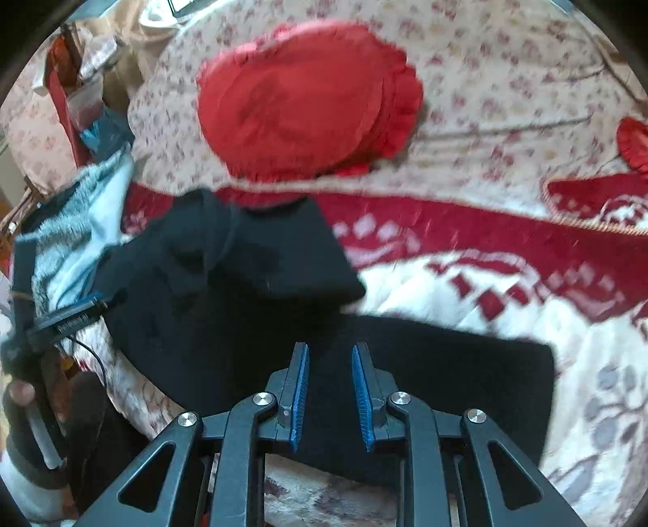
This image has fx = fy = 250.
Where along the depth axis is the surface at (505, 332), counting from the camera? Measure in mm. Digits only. 155
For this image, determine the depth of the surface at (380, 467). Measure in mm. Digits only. 118
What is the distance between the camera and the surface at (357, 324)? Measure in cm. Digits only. 18.1
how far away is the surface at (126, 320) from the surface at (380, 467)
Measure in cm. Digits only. 28.5
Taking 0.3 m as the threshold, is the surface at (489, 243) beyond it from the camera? no
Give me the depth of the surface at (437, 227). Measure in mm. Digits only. 230
